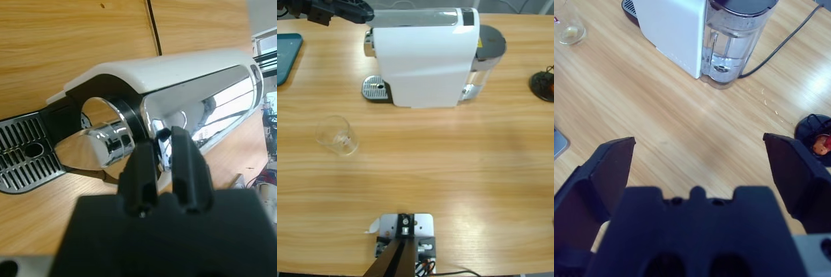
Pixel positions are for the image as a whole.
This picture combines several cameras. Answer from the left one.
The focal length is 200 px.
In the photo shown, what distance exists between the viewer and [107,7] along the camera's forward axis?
14.04 inches

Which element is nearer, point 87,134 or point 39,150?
point 87,134

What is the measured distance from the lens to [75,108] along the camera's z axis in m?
0.190

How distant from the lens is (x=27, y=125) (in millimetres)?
248

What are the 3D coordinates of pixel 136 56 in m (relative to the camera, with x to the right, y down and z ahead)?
(-0.004, -0.157, 0.394)

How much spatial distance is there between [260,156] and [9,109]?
0.954 metres

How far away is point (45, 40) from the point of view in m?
0.291

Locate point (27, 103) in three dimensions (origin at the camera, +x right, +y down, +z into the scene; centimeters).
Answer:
(-14.2, -4.4, 27.3)

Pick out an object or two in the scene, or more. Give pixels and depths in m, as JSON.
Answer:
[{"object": "chrome spout", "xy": [97, 146], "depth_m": 0.130}]

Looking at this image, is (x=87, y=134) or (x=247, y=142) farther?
(x=247, y=142)

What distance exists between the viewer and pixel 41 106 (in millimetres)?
285

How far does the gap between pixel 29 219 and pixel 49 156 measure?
86 millimetres

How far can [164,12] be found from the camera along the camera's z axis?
45.0cm

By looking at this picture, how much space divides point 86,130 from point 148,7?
1.287ft

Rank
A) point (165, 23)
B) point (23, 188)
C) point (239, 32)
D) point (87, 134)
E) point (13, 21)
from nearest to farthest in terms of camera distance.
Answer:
1. point (87, 134)
2. point (23, 188)
3. point (13, 21)
4. point (165, 23)
5. point (239, 32)

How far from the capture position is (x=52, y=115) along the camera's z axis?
0.236 m

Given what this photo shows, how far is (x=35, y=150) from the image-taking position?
0.252 meters

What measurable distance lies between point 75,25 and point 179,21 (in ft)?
0.904
